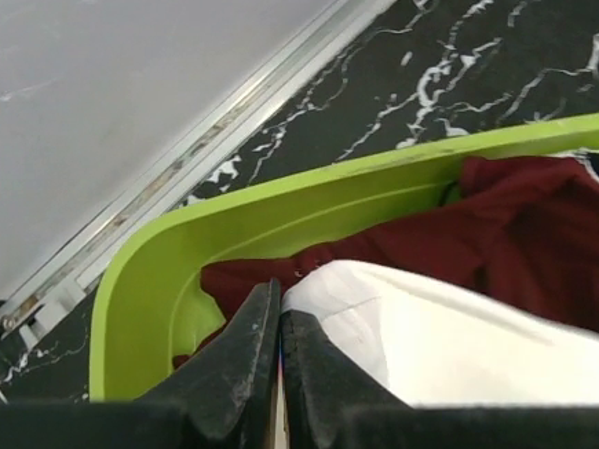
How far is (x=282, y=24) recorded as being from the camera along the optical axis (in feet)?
1.333

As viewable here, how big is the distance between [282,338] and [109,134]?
0.294 m

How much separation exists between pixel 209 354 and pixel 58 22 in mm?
235

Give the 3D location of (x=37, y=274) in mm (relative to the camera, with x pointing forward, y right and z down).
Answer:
(430, -191, 37)

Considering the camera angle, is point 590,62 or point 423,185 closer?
point 423,185

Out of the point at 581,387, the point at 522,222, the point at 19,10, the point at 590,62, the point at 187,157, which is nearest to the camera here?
the point at 581,387

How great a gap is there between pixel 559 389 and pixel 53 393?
33.0 cm

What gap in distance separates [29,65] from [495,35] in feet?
0.916

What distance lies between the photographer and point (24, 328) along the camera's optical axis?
16.34 inches

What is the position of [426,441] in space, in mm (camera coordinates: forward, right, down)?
(32, 7, 12)

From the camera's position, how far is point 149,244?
0.317 m

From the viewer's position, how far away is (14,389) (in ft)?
1.309

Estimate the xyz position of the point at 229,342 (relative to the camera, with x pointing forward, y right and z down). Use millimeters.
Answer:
(105, -12, 21)

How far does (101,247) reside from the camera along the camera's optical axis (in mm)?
427

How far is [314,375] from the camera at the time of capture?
0.089 metres

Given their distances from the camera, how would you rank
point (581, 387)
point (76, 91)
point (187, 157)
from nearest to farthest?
point (581, 387), point (76, 91), point (187, 157)

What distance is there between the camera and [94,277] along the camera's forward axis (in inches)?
16.48

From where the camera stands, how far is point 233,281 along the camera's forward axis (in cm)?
35.3

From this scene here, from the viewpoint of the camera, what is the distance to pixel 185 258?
347 mm

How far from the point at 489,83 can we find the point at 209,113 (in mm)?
193

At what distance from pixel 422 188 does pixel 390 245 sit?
36 millimetres

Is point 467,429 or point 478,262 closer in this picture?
point 467,429

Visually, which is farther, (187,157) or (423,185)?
(187,157)
